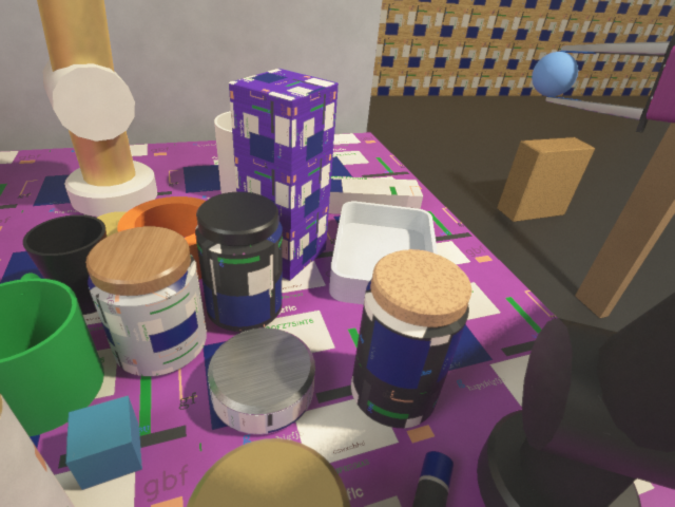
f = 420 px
The scene depth at the point at column 26, row 100 is 26.9 in.
Seen from the camera, the jar at pixel column 240, row 260 lies at a depth of 13.9 in.
Of the cube at pixel column 103, row 443 and the can at pixel column 262, row 380, the more remote from the camera is the can.
Looking through the camera, the box at pixel column 287, row 154 is about 15.2 in away.
